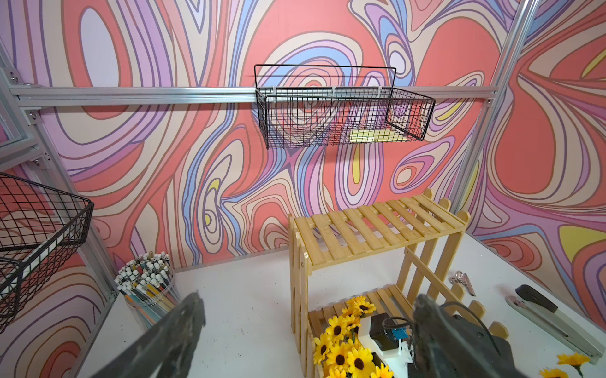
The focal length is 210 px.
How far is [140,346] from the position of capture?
67 mm

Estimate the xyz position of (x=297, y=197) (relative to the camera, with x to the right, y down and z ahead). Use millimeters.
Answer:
(-20, 35, 678)

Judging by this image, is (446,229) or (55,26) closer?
(446,229)

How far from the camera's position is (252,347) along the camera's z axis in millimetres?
449

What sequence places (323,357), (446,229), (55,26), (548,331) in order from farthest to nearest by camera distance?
(548,331) > (55,26) > (446,229) > (323,357)

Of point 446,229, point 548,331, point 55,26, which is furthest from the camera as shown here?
point 548,331

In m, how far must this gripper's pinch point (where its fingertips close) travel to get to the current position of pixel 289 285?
0.53

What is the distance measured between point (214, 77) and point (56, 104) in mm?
286

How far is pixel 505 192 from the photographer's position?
28.05 inches

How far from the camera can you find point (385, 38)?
1.844ft

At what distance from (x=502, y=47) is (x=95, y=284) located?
4.343 feet

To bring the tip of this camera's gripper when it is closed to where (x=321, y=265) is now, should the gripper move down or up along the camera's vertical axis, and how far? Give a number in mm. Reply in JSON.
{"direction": "down", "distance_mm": 50}

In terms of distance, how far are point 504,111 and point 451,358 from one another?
0.91 meters

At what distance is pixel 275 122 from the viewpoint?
1.851ft

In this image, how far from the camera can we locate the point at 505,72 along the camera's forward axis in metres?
0.67

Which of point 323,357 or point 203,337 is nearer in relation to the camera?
point 323,357

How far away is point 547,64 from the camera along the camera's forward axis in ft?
1.92

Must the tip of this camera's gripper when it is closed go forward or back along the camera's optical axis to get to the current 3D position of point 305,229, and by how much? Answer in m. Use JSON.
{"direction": "forward", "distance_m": 0.242}

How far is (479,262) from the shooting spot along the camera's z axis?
656mm

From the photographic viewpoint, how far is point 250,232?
67.2cm

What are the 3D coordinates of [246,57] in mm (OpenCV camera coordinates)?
(-133, -277, 486)

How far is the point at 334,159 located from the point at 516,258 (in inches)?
26.70

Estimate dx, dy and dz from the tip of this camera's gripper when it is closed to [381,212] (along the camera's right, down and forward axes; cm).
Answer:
(13.9, -0.6, 28.5)

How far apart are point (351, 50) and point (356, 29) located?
4.4 centimetres

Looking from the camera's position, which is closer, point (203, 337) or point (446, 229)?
point (446, 229)

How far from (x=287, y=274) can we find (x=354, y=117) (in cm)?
47.3

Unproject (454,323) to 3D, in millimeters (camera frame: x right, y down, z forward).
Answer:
(53, 46, 75)
